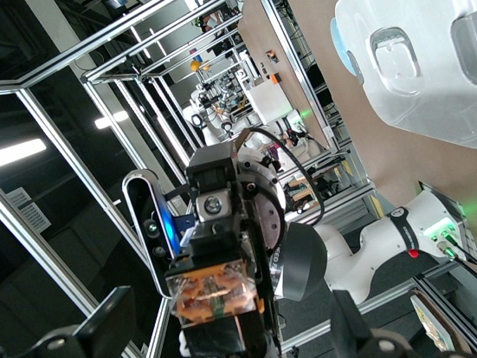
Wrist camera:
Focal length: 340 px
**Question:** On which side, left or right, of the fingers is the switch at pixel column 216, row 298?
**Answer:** For the switch at pixel column 216, row 298, it's left.

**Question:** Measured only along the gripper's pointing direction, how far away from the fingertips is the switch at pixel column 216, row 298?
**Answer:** 4 centimeters more.

